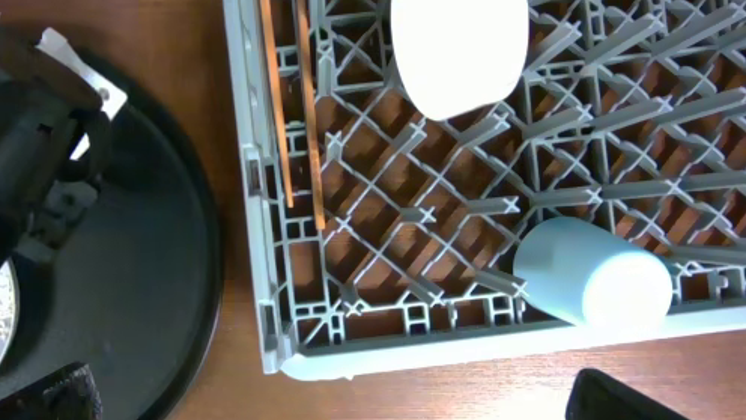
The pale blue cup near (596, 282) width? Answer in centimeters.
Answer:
It measures about 6.3 cm.
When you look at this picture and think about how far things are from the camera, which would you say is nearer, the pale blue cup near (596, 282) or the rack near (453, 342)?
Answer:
The pale blue cup is closest.
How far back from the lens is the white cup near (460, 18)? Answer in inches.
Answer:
Its depth is about 11.7 in.
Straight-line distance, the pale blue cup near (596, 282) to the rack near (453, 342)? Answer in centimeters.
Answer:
11.9 cm or so.
